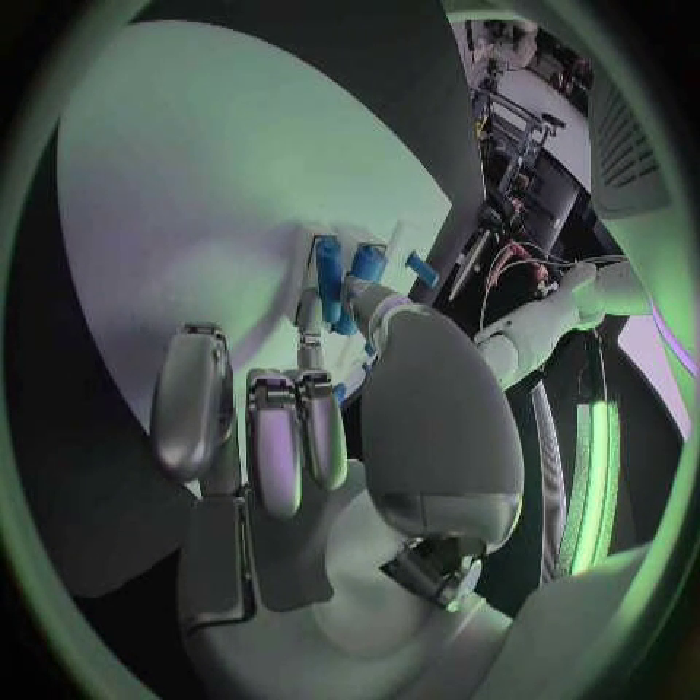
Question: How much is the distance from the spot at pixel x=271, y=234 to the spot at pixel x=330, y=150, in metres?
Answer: 0.049 metres.

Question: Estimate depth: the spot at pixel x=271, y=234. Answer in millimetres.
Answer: 94 millimetres.

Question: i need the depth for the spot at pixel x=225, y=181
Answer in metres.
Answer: 0.061 metres.

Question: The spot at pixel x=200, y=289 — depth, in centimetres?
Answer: 7.9 centimetres.

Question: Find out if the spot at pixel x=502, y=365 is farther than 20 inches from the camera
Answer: No.

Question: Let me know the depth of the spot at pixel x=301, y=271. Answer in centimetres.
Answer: 12.6 centimetres.

